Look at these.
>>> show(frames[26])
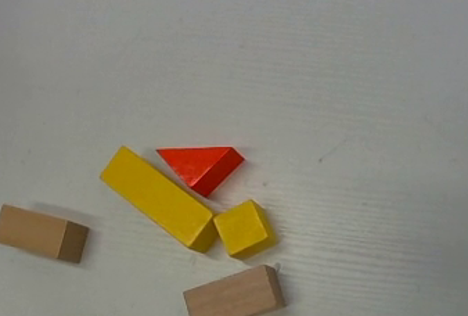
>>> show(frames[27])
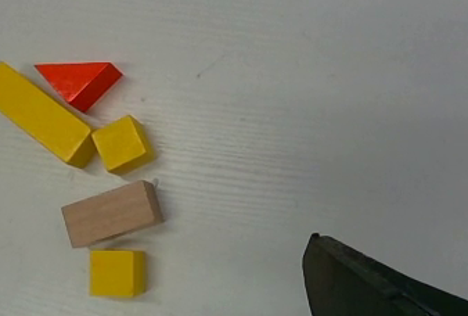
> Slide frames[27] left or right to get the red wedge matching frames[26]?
right
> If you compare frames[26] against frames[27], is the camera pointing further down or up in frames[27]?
down
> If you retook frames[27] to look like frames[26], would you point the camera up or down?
up
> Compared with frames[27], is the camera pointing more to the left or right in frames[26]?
left
